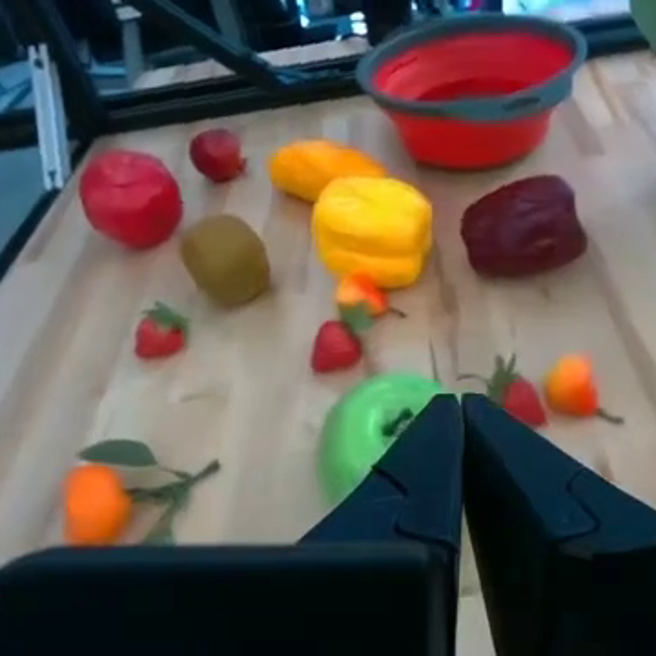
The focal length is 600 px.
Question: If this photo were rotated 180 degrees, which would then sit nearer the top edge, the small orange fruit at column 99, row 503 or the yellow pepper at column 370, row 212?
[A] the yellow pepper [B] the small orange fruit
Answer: B

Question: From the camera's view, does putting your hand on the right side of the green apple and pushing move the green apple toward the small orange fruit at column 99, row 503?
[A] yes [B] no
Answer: A

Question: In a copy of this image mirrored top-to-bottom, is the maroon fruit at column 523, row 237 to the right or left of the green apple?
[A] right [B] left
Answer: A

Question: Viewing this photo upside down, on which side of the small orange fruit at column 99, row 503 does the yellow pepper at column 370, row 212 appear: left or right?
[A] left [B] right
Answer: A

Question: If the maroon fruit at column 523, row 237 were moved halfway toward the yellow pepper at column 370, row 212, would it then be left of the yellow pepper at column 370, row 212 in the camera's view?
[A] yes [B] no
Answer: B

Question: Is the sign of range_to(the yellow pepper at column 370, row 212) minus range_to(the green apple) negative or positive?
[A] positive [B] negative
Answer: A

